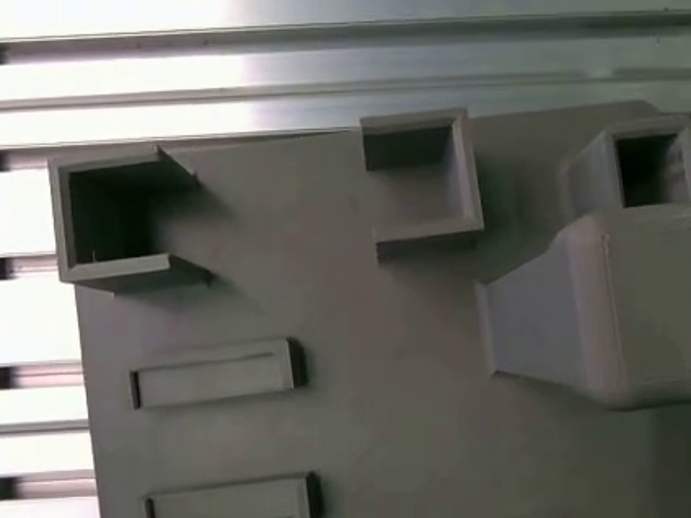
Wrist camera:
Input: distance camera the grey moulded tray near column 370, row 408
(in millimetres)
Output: 221
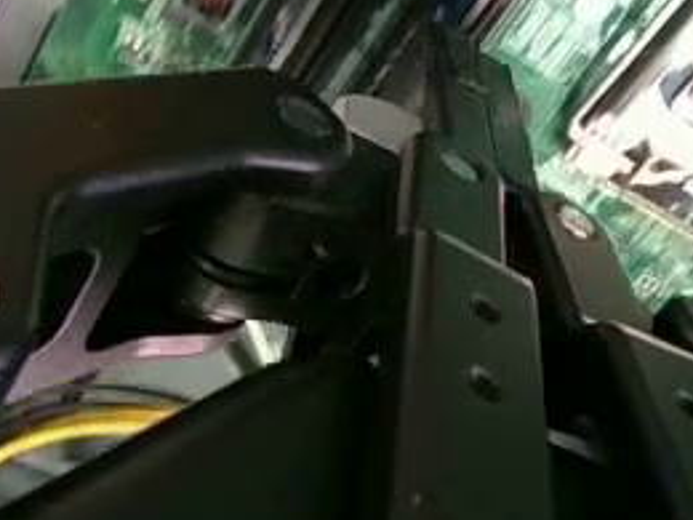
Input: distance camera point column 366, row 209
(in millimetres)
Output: 119
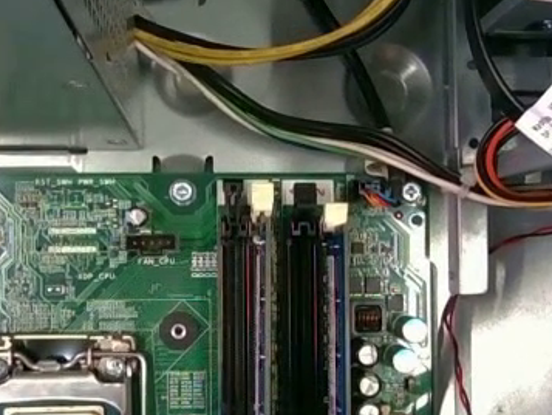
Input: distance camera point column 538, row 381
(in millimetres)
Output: 216
